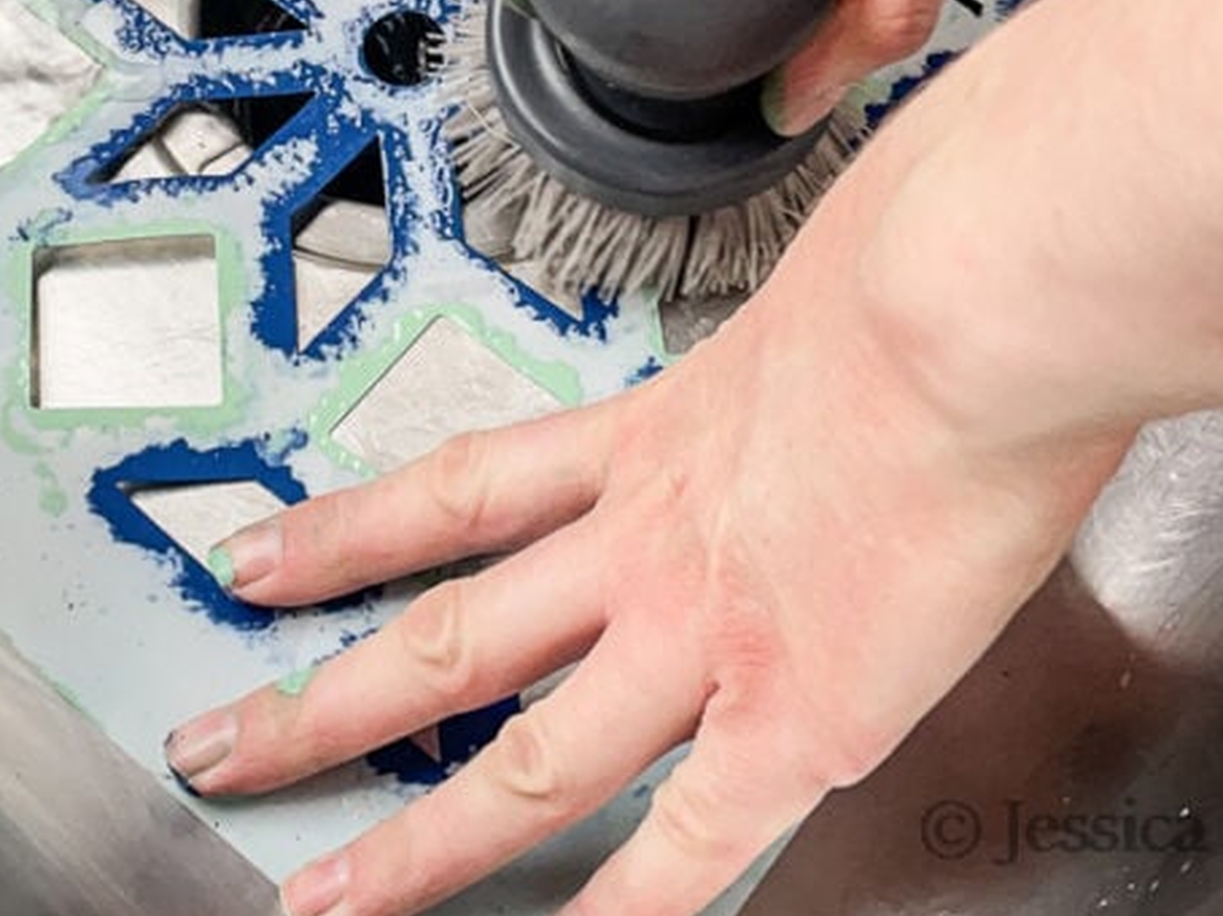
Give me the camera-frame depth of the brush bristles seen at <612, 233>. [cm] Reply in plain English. 50.0 cm, roughly.
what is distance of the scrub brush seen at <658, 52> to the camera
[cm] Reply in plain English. Estimated at 40.6 cm.
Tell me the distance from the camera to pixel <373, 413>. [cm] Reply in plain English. About 50.1 cm from the camera.
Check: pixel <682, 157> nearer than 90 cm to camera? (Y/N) Y.
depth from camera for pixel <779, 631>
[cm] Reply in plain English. 39.5 cm from the camera.
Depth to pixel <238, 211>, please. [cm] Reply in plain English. About 51.4 cm.
